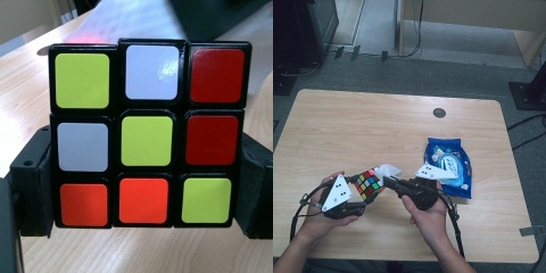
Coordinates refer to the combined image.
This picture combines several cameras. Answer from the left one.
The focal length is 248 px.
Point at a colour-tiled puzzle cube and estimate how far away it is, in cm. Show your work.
Pixel: (147, 138)
Endpoints: (50, 133), (240, 133)
Span in the image = 240 − 50 = 190 px
True span ≈ 6.2 cm
Distance = focal length × true span / span in the image = 248 × 6.2 / 190 = 8.1 cm
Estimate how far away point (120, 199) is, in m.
0.084
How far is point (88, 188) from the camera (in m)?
0.083
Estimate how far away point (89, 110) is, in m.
0.080
